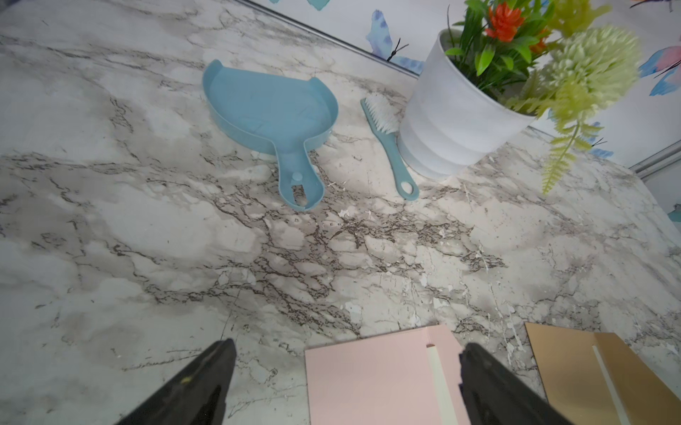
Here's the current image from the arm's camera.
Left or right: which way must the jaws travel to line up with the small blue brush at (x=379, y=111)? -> Right for the small blue brush at (x=379, y=111).
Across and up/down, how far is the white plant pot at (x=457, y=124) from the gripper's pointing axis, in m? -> Aligning the claw with the white plant pot at (x=457, y=124) in the gripper's own frame takes 0.109 m to the right and 0.058 m up.
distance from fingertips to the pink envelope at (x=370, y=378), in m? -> 0.108 m away.
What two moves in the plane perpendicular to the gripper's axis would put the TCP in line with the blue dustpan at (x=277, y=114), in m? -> To center the blue dustpan at (x=277, y=114) on the tool axis, the gripper moves 0.073 m to the left and 0.064 m up.
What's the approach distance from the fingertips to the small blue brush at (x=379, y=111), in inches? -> 11.3 in.
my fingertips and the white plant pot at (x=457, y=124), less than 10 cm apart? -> No.
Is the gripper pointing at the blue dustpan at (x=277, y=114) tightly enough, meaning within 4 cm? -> No.
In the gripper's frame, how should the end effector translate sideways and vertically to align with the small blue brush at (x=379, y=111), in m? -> It's 0.049 m to the right and 0.061 m up.
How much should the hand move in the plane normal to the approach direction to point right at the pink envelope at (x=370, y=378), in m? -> Aligning the claw with the pink envelope at (x=370, y=378) in the gripper frame takes 0.020 m to the right and 0.095 m down.
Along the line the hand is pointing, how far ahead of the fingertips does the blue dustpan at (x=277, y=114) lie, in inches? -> Looks like 8.7 in.
